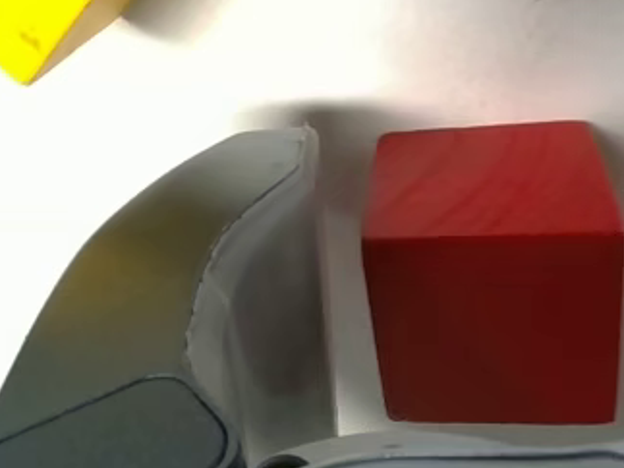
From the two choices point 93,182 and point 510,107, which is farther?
point 93,182

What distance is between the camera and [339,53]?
14.5 centimetres

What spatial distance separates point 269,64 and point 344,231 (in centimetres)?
4.1

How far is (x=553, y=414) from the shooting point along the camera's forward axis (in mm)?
129

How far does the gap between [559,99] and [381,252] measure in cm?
5.2

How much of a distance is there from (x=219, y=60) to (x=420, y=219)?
56mm

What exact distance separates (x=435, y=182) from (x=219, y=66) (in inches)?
2.02

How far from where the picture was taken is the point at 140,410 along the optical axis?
2.85 inches

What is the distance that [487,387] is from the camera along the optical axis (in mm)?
127

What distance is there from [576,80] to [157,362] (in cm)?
10.0

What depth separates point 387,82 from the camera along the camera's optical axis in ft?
0.48

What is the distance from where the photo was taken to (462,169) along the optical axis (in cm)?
13.3

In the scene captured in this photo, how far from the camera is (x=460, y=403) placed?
130 mm

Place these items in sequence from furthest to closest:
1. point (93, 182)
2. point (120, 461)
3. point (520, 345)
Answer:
1. point (93, 182)
2. point (520, 345)
3. point (120, 461)

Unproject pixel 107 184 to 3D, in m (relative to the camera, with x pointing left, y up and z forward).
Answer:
(0.046, 0.011, 0.171)

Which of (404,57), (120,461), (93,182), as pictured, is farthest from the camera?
(93,182)

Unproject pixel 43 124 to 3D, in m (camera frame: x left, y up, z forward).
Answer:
(0.059, 0.024, 0.165)

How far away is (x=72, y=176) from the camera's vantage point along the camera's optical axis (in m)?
0.17

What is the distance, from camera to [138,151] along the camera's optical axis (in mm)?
165

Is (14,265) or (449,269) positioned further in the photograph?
(14,265)

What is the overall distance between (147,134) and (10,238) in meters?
0.05

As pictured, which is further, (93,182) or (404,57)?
(93,182)

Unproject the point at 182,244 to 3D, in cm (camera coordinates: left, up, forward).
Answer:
(1.6, -0.1, 9.4)
